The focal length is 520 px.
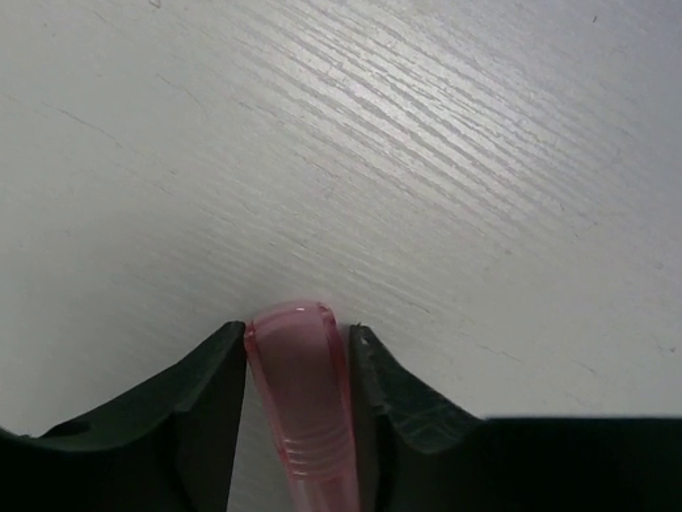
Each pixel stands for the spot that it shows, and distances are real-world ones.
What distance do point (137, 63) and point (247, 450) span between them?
0.378ft

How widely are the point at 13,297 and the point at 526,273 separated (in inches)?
5.86

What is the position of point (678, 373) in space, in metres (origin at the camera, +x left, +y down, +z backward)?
(-0.100, 0.035, -0.154)

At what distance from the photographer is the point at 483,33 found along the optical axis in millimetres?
143

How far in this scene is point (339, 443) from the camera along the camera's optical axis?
0.480ft

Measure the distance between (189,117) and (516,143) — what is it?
0.298 ft

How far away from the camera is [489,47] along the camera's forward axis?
0.143m

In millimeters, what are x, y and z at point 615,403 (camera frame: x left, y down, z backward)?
(-82, 44, -154)

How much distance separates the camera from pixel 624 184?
0.487 ft

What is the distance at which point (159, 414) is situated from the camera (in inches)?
3.12

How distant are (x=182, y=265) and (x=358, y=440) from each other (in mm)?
70

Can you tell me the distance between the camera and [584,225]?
0.149 m

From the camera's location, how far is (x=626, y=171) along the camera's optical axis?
5.83 inches

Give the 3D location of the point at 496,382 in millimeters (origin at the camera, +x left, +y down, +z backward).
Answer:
(-46, 37, -152)

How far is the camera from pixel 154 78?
14.0 cm

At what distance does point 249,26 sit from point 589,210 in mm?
107

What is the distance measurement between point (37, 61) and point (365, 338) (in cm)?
11.7

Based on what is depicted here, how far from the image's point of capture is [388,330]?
14.9cm
